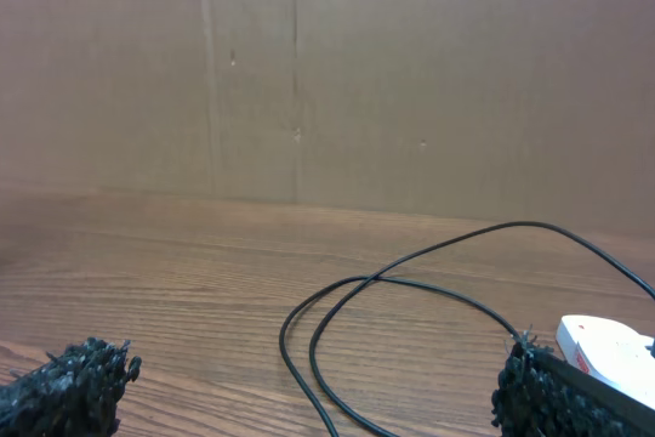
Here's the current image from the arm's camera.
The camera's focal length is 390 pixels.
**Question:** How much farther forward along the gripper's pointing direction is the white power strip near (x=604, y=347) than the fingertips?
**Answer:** Still 0.151 m.

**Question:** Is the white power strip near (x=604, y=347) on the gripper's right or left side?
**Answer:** My answer: right.

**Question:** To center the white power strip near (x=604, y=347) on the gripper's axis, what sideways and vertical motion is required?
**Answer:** Go 0.212 m to the right and 0.136 m down.

